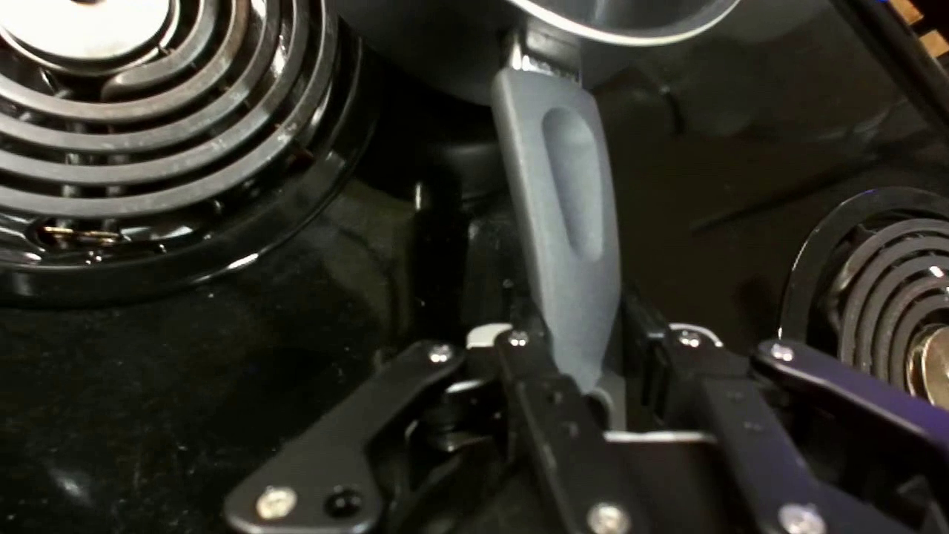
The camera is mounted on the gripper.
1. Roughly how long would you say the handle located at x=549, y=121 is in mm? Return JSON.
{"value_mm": 89}
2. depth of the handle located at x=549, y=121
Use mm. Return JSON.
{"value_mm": 161}
